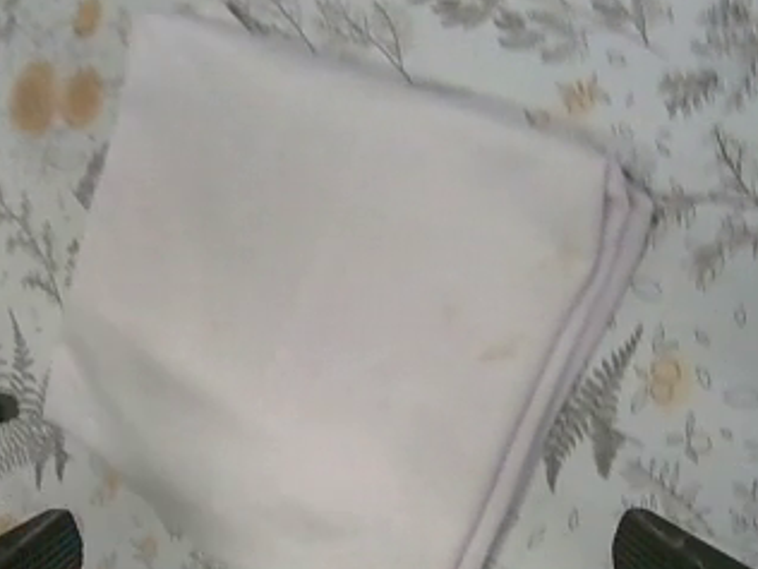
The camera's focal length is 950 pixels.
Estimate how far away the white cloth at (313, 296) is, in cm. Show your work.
Physical size ~ 19.9 cm
Edges: (196, 543), (412, 90)
Size in the image = sqrt((412 - 196)**2 + (543 - 90)**2) = 502 px
Distance = focal length * physical size / size in the image = 950 * 19.9 / 502 = 37.7 cm
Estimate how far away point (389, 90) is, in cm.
34.6
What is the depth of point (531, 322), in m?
0.30
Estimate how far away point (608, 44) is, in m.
0.30
